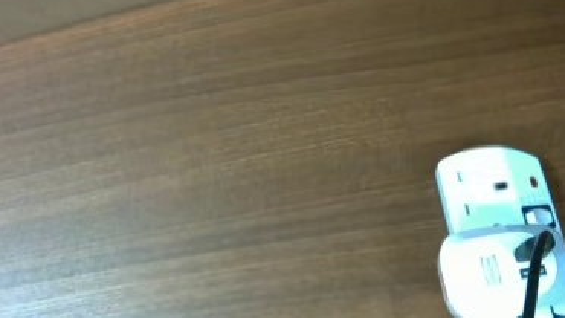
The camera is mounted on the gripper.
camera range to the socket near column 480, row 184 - 305 millimeters
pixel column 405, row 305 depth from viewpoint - 313 millimeters
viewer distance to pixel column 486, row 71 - 358 millimeters
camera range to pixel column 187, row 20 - 432 millimeters
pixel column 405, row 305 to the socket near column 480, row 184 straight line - 91 millimeters
